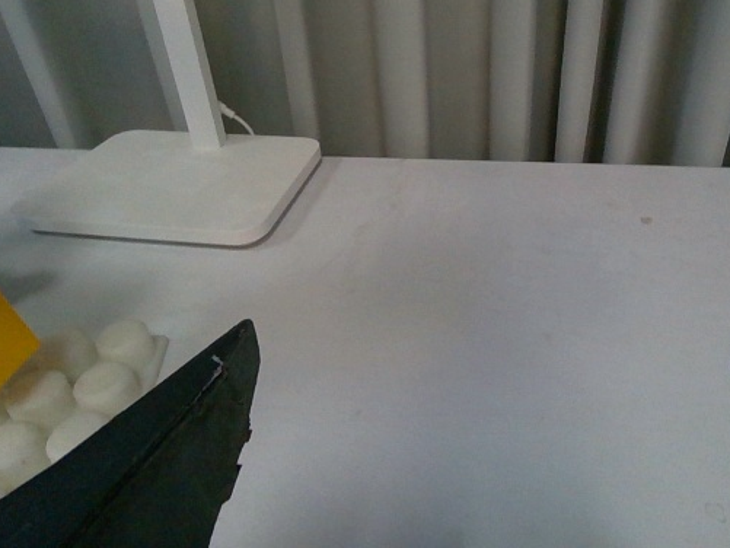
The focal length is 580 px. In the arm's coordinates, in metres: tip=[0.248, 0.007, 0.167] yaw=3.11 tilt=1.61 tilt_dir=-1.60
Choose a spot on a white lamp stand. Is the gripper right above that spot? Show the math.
White lamp stand: at (177, 188)
Spot straight below the gripper: below the picture
Offset right in the picture ≈ -0.223 m
Offset up in the picture ≈ 0.335 m
Picture right, in the arm's axes = (cos(yaw), sin(yaw)) = (cos(3.11), sin(3.11)) = (-1.000, 0.032)
Picture up, in the arm's axes = (-sin(yaw), cos(yaw)) = (-0.032, -1.000)
Move = offset right × picture right + offset up × picture up = -0.223 × (-1.000, 0.032) + 0.335 × (-0.032, -1.000) = (0.212, -0.342) m
Target = tip + move = (0.248, 0.007) + (0.212, -0.342) = (0.460, -0.335) m
Length of the move = √(0.212² + (-0.342)²) = 0.402 m
Lined up (within 0.02 m)? 0.402 ≥ 0.02, so no
